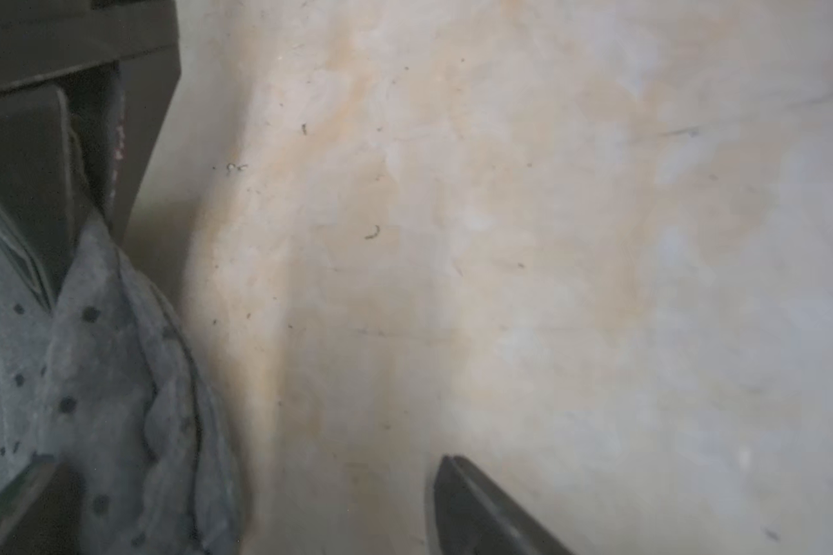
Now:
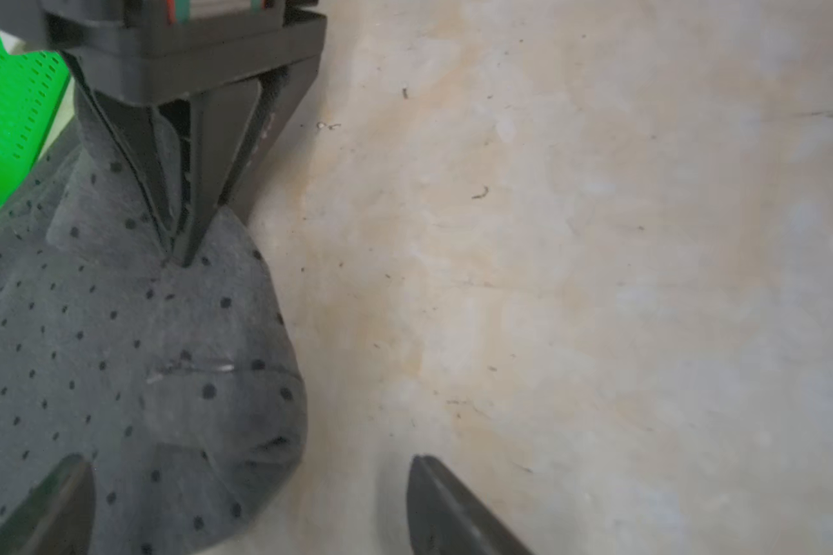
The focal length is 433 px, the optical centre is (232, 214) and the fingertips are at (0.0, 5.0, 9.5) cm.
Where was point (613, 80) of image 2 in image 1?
[490, 104]
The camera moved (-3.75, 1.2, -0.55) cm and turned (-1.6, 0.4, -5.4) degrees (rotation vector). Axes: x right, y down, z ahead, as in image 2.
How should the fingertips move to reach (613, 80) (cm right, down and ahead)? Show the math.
In image 1: (490, 104)
Lens distortion: small
With the camera's turn undone = (490, 104) rotated by (1.6, -0.4, 5.4) degrees = (497, 116)
Disparity in x = 497 - 613 = -116 px
Pixels from centre = 497 - 232 = 265 px
Depth = (focal length * move right - pixels from centre * move ahead) / disparity = (433 * (-3.75) - 265 * (-0.55)) / (-116) = (-1623.75 - (-145.75)) / (-116) = -1478 / (-116) = 12.7 cm
Right of the camera: about 11.2 cm
Down from the camera: about -3.7 cm
Offset = (right, down, depth) - fingertips = (11.2, -3.7, 12.7) - (0.0, 5.0, 9.5) = (11.2, -8.7, 3.2) cm
Between the fingers? no
